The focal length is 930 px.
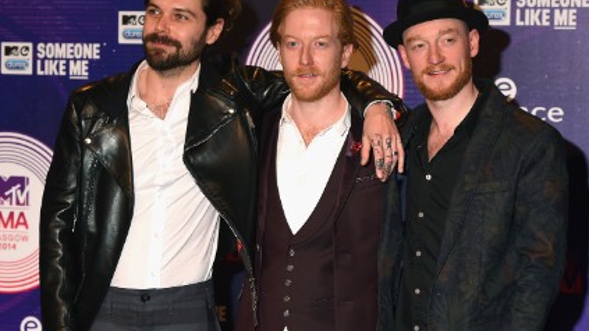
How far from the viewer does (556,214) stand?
2.81 meters

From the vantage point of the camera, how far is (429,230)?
300cm

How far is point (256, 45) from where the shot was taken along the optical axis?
4544 mm

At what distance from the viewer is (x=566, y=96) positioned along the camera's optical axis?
424cm

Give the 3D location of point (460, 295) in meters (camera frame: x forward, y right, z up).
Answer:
(2.88, 0.52, -0.41)

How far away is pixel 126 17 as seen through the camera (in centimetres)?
466

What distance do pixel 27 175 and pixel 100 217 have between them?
1.66 meters

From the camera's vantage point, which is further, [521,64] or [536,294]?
[521,64]

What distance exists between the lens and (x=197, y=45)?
3.41 m

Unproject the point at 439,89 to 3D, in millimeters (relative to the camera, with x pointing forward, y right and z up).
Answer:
(3046, 475, 249)

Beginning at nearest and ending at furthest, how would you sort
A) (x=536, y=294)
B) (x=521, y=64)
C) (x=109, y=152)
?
(x=536, y=294), (x=109, y=152), (x=521, y=64)

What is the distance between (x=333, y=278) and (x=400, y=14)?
0.94 m

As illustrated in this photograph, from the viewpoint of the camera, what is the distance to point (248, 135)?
3398 millimetres

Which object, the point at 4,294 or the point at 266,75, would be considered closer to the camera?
the point at 266,75

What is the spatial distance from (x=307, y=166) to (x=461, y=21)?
0.72 m

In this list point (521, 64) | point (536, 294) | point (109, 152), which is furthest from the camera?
point (521, 64)

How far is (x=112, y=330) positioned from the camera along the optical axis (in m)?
3.22

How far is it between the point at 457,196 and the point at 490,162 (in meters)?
0.15

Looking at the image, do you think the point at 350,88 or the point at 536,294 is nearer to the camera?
the point at 536,294

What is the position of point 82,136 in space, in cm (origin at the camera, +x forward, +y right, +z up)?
(332, -76, 10)

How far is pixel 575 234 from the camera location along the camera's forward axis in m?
4.25

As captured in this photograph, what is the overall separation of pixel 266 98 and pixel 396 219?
0.75m

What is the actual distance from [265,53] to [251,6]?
241mm
